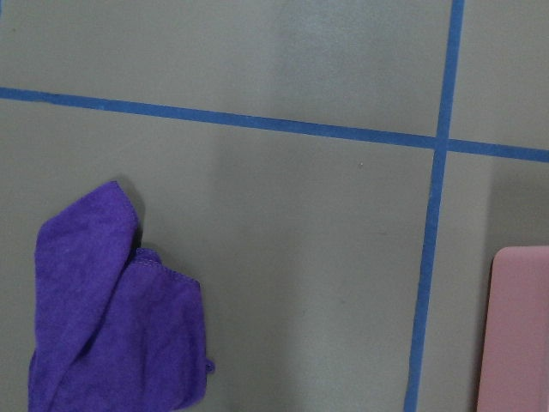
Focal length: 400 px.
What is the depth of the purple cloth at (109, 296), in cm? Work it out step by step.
Real span ≈ 12.5 cm
Endpoints: (36, 296), (200, 296)
Span in the image = 200 − 36 = 164 px
Depth = focal length × real span ÷ span in the image = 400 × 12.5 ÷ 164 = 30.5 cm
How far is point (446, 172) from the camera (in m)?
0.322
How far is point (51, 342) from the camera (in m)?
0.272
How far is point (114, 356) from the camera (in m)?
0.279
